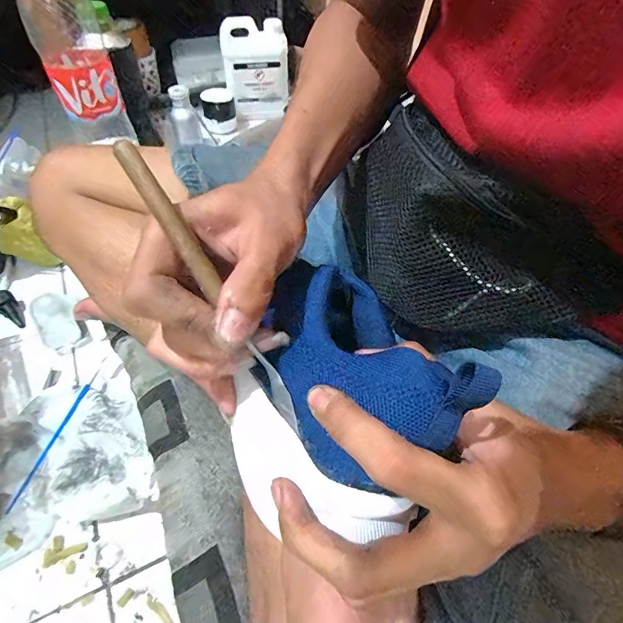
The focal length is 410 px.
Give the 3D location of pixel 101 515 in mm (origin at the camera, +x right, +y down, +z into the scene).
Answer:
(-182, 177, 354)

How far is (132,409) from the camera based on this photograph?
415mm

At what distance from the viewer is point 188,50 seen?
928mm

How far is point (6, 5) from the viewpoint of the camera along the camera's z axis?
794 millimetres

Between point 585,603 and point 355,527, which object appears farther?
point 585,603

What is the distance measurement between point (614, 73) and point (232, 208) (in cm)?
17.7

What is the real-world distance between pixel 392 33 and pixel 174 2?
747 millimetres

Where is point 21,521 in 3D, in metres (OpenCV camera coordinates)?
(-0.250, 0.181, 0.352)

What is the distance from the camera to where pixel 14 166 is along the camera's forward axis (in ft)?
1.88

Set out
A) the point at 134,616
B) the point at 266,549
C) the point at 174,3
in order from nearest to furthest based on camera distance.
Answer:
1. the point at 266,549
2. the point at 134,616
3. the point at 174,3

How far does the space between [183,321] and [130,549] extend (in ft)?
0.89

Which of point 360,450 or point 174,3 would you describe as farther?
point 174,3

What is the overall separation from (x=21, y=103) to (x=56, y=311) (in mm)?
697

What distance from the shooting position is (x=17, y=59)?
3.009 feet

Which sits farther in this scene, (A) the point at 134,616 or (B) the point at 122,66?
(B) the point at 122,66

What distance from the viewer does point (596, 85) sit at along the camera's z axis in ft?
0.59

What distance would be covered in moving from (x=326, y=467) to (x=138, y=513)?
10.39 inches

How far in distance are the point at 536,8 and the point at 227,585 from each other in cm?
38.5

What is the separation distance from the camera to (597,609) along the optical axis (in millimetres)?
196

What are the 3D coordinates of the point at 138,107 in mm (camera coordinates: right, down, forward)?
(-359, -425, 848)

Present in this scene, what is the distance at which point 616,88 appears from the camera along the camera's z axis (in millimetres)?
173

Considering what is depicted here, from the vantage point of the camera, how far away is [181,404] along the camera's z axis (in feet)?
1.25

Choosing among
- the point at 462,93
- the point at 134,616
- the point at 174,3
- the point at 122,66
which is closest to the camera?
the point at 462,93
